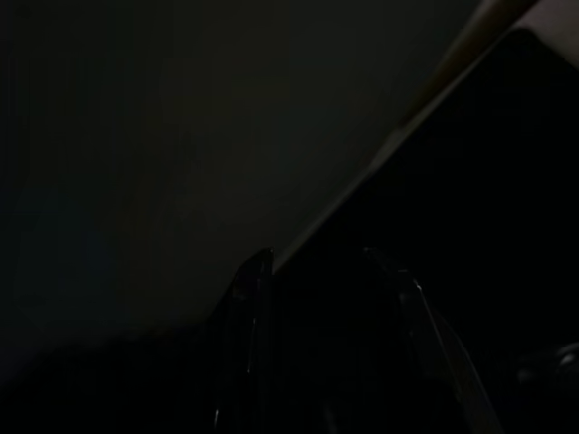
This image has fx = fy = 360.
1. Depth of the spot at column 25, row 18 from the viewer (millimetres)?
Estimated at 63 millimetres.
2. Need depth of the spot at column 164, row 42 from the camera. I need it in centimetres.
I'd say 6.7 centimetres.
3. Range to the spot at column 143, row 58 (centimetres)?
Roughly 6.5 centimetres from the viewpoint.
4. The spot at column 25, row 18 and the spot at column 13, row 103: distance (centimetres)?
Somewhere around 1.6 centimetres.
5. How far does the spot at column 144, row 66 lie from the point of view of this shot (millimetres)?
It's roughly 66 millimetres from the lens.
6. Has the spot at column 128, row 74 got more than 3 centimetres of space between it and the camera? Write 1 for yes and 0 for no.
1
